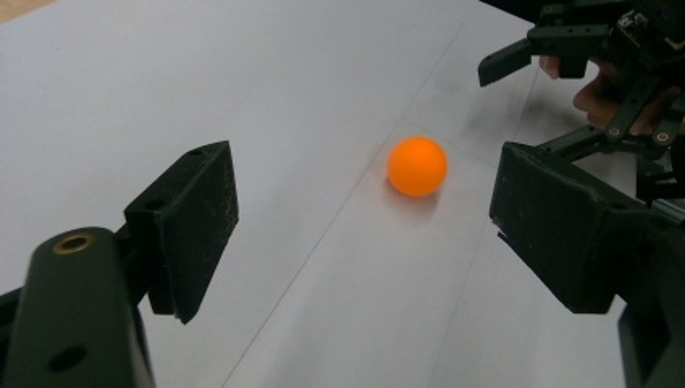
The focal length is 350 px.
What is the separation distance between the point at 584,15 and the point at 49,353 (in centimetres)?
33.1

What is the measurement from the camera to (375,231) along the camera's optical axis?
0.753 ft

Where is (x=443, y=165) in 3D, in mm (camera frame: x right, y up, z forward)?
(66, 19, 228)

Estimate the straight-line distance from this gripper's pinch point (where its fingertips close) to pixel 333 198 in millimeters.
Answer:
130

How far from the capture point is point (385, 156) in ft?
0.874

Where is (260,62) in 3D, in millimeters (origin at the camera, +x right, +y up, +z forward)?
(-69, 113, 298)

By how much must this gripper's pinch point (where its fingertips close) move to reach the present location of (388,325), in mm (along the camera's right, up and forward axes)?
(21, -79, 90)

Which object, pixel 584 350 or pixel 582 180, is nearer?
pixel 582 180

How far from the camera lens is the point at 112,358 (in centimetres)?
4.6

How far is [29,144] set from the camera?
221 mm

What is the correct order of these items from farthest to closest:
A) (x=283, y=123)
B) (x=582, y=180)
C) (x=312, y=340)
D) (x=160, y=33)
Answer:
1. (x=160, y=33)
2. (x=283, y=123)
3. (x=312, y=340)
4. (x=582, y=180)

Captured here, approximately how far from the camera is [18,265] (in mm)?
183

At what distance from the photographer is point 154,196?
0.075 m

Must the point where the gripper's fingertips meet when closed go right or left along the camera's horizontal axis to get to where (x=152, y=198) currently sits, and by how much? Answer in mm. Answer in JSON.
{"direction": "left", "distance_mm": 45}

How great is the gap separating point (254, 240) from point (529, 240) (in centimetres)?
15.8

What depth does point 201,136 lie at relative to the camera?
246mm

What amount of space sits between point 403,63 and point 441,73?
0.127 ft

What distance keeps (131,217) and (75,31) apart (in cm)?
30.7

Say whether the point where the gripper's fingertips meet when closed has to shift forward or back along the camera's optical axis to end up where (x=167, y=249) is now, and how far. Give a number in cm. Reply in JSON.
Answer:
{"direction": "back", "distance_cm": 3.5}

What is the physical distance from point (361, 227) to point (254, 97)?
134mm

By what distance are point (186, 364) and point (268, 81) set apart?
0.212m

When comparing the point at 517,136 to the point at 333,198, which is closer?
the point at 333,198

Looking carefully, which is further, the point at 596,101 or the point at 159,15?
the point at 159,15

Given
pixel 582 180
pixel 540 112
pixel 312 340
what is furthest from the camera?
pixel 540 112

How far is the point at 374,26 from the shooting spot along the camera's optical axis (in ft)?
1.179

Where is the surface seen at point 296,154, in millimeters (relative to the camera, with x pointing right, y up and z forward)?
(-33, 29, 252)

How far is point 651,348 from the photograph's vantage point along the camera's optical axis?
63 mm
